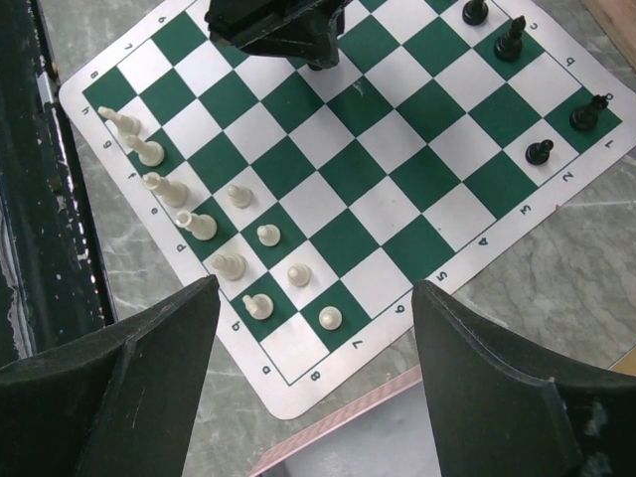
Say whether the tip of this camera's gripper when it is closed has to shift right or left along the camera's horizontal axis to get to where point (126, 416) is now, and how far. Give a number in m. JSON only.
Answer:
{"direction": "left", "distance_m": 0.036}

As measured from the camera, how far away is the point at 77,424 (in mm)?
69

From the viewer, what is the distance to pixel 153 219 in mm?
338

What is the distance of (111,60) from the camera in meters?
0.367

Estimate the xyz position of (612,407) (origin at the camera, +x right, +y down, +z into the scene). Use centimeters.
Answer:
(3.1, 1.8, 4.4)

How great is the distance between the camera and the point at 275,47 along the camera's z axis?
0.280 metres

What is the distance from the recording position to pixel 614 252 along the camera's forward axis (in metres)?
0.281

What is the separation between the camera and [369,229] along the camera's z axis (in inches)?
12.15

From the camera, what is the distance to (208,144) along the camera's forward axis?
0.340 m

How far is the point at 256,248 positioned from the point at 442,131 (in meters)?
0.161

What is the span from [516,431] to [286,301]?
0.825 ft

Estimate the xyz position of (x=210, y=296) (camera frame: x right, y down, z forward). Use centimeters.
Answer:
(-3.5, 1.9, 14.0)

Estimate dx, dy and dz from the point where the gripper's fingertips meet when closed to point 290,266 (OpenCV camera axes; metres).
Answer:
(-0.018, 0.002, 0.164)

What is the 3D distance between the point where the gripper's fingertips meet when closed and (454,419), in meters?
0.066

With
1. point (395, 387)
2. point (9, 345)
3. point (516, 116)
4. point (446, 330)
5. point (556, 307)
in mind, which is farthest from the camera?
point (9, 345)

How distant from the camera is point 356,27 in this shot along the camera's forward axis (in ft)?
1.098

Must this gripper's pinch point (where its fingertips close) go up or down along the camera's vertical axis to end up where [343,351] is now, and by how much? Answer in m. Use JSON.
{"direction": "down", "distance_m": 0.060}

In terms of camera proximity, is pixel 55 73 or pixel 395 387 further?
pixel 55 73

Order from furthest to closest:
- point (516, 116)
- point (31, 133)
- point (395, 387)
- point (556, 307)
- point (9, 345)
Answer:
point (31, 133), point (9, 345), point (516, 116), point (556, 307), point (395, 387)

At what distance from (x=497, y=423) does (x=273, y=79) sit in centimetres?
31.6

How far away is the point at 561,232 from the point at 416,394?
0.148m

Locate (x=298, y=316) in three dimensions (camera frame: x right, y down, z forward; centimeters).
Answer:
(-1.4, 5.5, 30.7)

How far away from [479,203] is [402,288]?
81 mm

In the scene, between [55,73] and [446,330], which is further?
[55,73]

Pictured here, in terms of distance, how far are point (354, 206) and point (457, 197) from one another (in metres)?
0.073

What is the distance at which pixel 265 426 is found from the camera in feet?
0.987

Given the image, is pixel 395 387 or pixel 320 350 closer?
pixel 395 387
